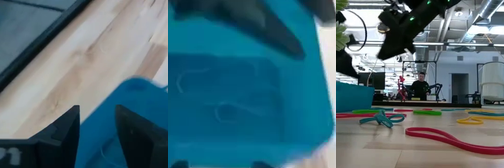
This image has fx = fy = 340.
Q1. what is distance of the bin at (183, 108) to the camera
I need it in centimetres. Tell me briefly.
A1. 27.2 centimetres or so.

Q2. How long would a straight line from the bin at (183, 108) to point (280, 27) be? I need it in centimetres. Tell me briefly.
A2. Somewhere around 11.8 centimetres.

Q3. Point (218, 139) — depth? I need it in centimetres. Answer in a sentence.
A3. That's 26.4 centimetres.

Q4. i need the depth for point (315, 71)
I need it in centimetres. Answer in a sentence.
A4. The camera is 24.7 centimetres from point (315, 71).

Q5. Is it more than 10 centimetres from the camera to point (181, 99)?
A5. yes

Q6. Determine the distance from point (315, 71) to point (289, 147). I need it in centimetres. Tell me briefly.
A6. Just about 6.7 centimetres.

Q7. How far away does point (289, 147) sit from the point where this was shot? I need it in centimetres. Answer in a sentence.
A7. It's 20.3 centimetres away.

